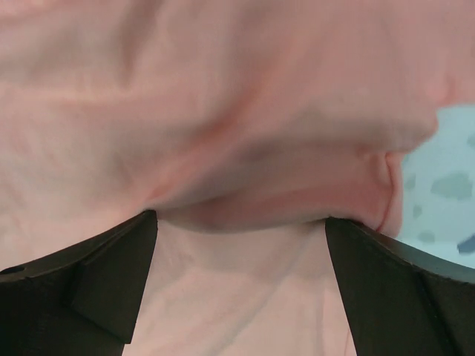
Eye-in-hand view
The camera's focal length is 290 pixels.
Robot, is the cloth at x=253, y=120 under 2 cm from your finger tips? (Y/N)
N
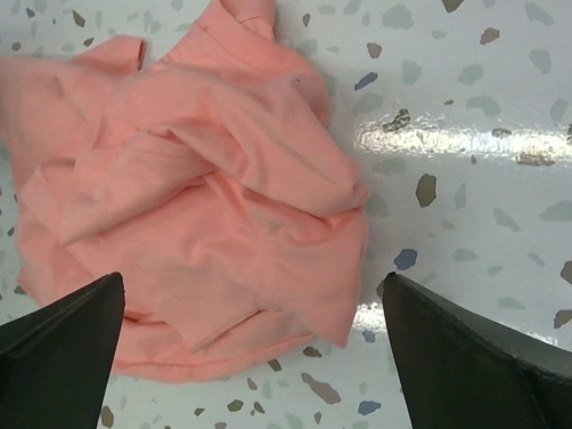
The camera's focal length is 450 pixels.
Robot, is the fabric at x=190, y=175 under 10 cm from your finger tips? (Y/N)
N
